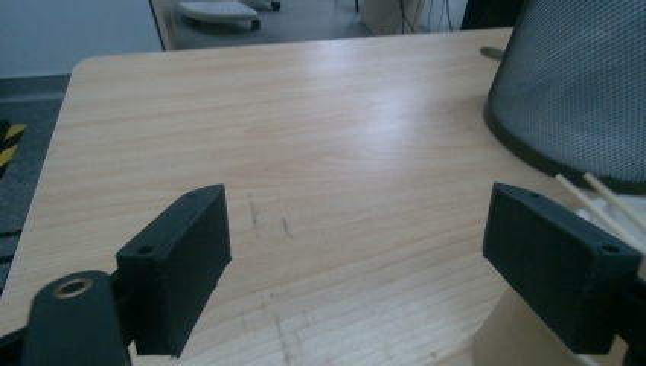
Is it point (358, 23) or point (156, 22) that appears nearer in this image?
point (156, 22)

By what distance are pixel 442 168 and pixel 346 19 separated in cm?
213.5

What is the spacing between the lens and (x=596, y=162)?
11.00 inches

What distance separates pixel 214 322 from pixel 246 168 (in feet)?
0.427

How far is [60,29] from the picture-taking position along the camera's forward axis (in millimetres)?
1239

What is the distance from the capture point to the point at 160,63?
396mm

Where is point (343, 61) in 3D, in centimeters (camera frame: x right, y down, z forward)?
(2.6, -16.0, 43.6)

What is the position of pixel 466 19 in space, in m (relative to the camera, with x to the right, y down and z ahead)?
(0.642, -0.735, 1.471)

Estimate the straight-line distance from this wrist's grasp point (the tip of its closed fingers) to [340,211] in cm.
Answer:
14.6

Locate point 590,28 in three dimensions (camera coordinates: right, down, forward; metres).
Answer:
(0.198, -0.115, 0.243)

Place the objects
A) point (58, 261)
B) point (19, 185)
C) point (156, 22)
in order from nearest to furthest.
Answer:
point (58, 261)
point (19, 185)
point (156, 22)

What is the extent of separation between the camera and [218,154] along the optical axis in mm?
292

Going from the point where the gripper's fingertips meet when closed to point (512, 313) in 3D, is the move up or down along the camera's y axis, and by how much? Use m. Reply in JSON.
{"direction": "down", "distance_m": 0.055}

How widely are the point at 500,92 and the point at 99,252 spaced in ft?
1.223

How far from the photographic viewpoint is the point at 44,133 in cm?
116.8

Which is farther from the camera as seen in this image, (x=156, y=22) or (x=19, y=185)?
(x=156, y=22)

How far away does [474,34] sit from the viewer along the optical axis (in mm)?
547

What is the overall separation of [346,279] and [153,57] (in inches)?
14.36

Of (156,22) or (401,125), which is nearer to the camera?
(401,125)

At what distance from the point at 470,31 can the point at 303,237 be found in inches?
19.78

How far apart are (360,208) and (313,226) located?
0.138 feet

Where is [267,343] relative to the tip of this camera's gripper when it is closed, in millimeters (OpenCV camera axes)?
(-41, 84, 73)

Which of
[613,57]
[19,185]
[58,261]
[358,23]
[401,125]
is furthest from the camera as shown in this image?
[358,23]

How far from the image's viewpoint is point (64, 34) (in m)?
1.253

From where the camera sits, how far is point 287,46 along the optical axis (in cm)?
45.5

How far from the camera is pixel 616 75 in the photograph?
0.242 meters

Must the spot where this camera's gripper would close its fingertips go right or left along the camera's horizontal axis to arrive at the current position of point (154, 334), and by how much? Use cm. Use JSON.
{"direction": "left", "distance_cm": 4.3}
